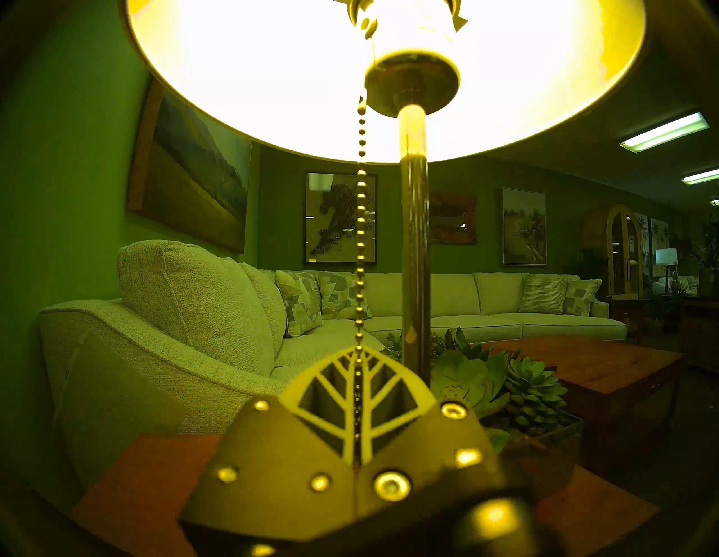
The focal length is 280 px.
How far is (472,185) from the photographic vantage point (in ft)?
10.249

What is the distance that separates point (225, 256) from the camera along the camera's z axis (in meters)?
1.629

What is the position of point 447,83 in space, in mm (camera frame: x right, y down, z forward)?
(38, -82, 106)

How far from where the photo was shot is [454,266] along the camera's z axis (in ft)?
9.985

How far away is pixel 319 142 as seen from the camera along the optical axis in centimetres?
20.0

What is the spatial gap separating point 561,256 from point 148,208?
4224 mm

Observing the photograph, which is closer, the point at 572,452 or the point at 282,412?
the point at 282,412

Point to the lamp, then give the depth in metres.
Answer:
(388,58), 0.099 metres

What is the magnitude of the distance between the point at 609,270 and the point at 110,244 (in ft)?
14.838

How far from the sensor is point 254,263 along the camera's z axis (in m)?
2.477

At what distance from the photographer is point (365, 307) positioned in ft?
7.872

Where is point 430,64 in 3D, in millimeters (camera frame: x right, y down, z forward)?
(29, -84, 98)

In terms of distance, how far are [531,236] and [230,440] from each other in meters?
3.917

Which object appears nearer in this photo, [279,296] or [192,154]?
[192,154]

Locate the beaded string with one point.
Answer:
(361, 241)

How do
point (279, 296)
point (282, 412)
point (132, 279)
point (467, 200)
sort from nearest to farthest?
point (282, 412) < point (132, 279) < point (279, 296) < point (467, 200)

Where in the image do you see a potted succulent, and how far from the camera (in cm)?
[525,389], 26.9 cm

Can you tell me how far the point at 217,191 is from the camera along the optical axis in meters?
1.354

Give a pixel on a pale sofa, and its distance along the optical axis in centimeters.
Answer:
(194, 330), 52.7 centimeters

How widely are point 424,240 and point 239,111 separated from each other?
149 mm

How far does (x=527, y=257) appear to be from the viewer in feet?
10.598
